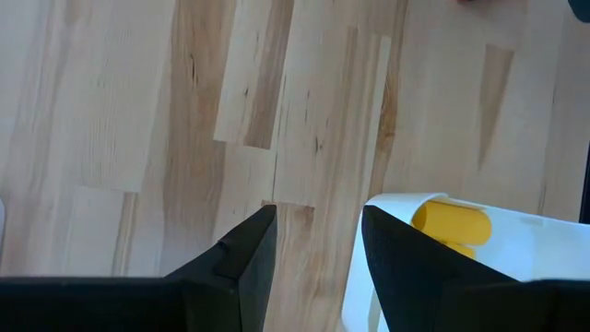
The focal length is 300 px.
(1) If the yellow bin at (406, 205) were pushed sideways toward the image's nearest edge, would it go left or right?
1: left
2: right
Solution: 2
(2) Sideways bump of the yellow block at (452, 222) with the gripper: trailing edge is right or left, camera view?
1: left
2: right
Solution: 1
(3) To open up the sideways distance to the yellow block at (452, 222), should the arm shift left or right as seen by the wrist camera?
1: right
2: left
Solution: 2
